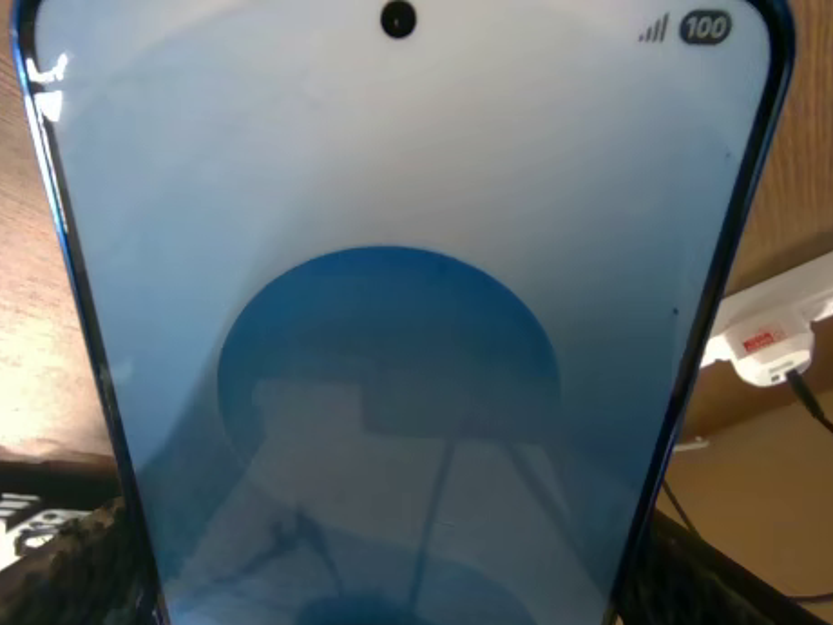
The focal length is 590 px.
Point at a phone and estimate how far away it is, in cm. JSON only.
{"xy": [402, 196], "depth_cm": 6.2}
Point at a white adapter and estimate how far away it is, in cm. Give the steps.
Location: (761, 332)
Edges: (775, 278), (810, 359)
Size in the image = √((810 - 775)² + (359 - 278)²) = 88 px
True size ≈ 6.0 cm
Depth = focal length × true size / size in the image = 590 × 6.0 / 88 = 40.2 cm
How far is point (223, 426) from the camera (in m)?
0.075
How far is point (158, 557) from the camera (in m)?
0.085
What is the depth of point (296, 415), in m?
0.074
